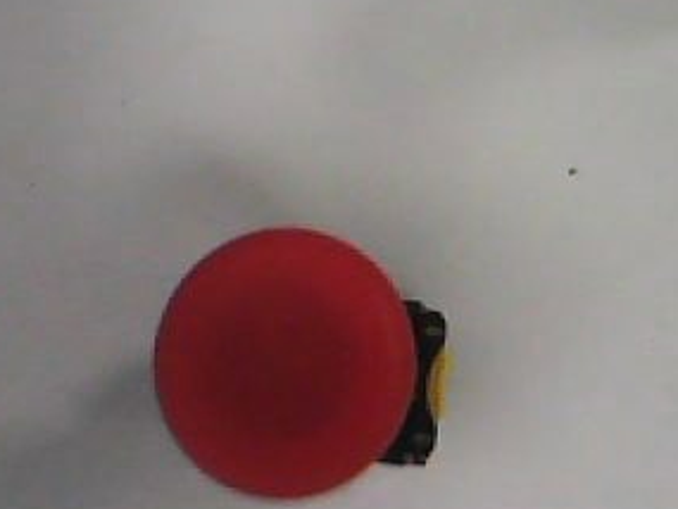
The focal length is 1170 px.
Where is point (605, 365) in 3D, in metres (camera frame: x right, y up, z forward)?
(0.057, -0.024, 0.251)

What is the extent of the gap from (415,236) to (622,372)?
54 millimetres

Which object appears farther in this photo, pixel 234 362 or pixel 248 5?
pixel 248 5

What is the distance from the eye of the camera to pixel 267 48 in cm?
27.0

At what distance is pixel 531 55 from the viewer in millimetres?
261

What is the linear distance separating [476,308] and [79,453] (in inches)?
3.65

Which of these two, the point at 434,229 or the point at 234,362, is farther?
the point at 434,229

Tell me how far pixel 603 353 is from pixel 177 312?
108mm

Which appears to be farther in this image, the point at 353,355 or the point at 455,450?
the point at 455,450

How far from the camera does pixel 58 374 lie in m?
0.264

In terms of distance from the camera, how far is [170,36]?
0.273 metres

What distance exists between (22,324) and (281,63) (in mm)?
83

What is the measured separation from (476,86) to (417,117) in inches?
0.59

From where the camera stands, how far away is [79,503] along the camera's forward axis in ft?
0.851

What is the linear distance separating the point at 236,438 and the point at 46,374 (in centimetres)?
10.3

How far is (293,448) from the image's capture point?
173mm

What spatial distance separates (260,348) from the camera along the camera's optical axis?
17.6 centimetres

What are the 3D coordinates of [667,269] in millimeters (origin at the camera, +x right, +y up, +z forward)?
(71, -3, 252)

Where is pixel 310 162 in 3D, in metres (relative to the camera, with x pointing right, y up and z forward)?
(-0.006, 0.021, 0.265)

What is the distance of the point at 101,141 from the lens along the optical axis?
0.889 ft

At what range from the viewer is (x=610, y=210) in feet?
0.836
